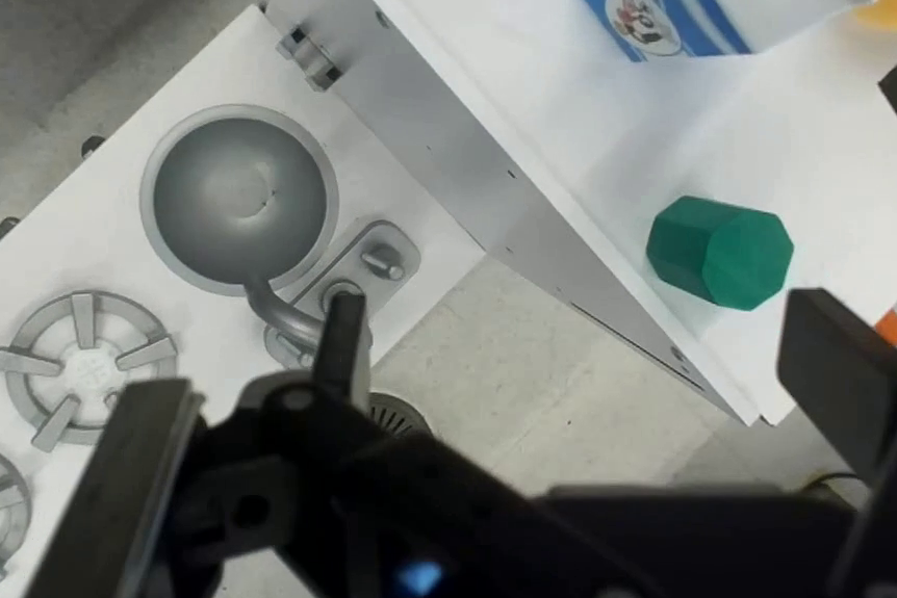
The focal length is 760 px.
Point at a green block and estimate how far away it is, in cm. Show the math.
Pixel: (720, 245)
Endpoints: (650, 236), (787, 270)
Size in the image = sqrt((787 - 650)^2 + (270 - 236)^2) = 141 px
True size ≈ 5.3 cm
Depth = focal length * true size / size in the image = 760 * 5.3 / 141 = 28.6 cm
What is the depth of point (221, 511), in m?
0.112
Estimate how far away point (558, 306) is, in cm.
123.9
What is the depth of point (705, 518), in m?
0.092
